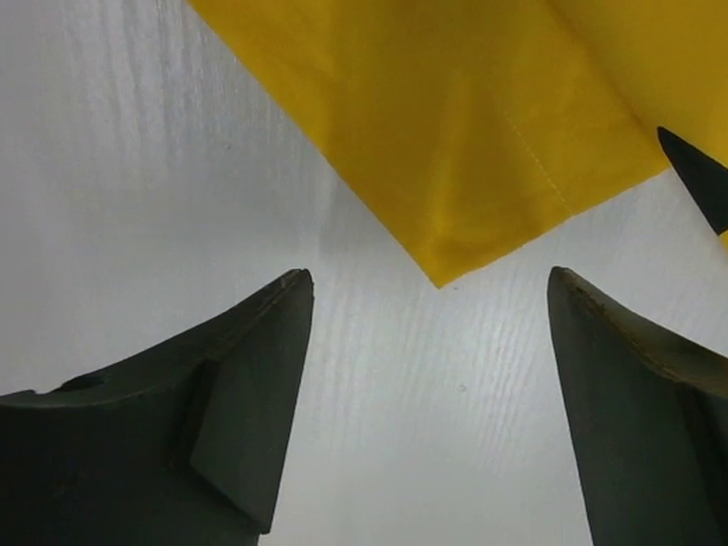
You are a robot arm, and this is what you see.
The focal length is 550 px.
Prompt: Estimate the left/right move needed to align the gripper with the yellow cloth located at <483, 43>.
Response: 1.2 cm right, roughly.

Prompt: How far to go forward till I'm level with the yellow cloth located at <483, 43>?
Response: Estimated 2.6 cm.

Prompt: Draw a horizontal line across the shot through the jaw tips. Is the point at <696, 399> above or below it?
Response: In the shot, the point at <696, 399> is below the jaw tips.

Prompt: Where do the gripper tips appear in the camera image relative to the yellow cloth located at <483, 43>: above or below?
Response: The gripper tips appear below the yellow cloth located at <483, 43> in the camera image.

